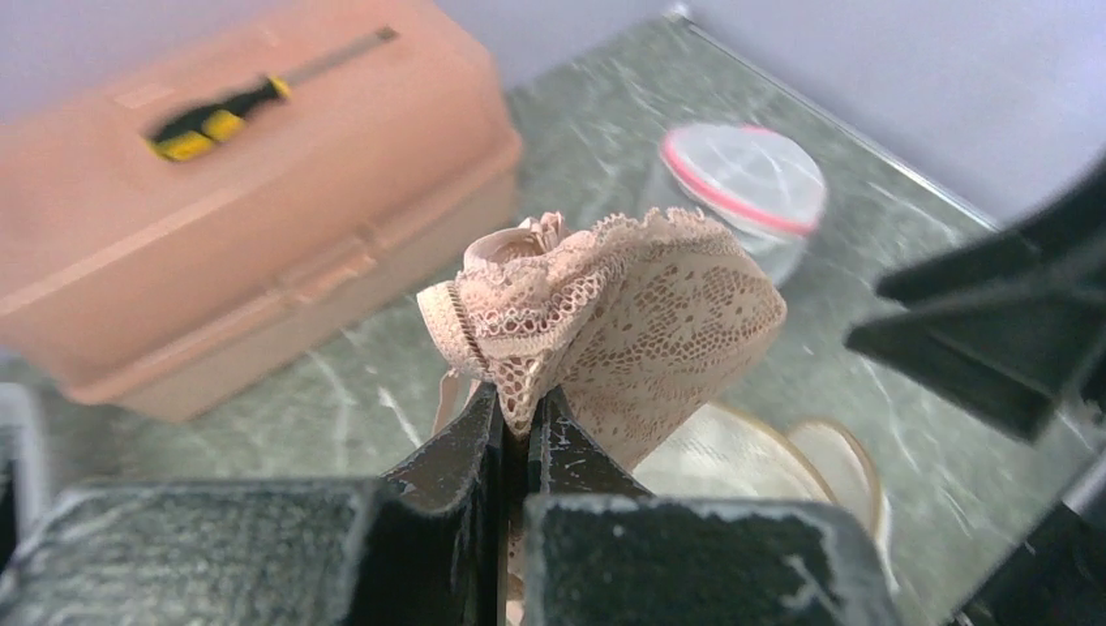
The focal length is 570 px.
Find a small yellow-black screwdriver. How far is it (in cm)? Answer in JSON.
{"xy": [205, 124], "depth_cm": 40.1}
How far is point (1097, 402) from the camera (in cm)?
21.9
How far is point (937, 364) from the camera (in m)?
0.245
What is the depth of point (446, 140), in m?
0.471
